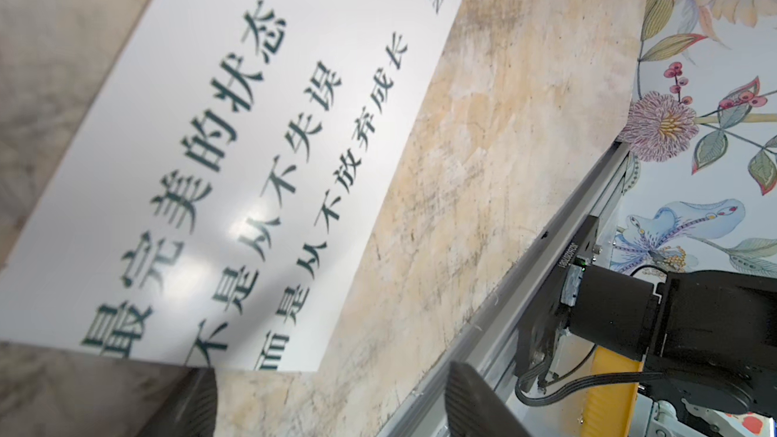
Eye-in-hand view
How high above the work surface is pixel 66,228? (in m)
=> 0.000
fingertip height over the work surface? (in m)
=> 0.025
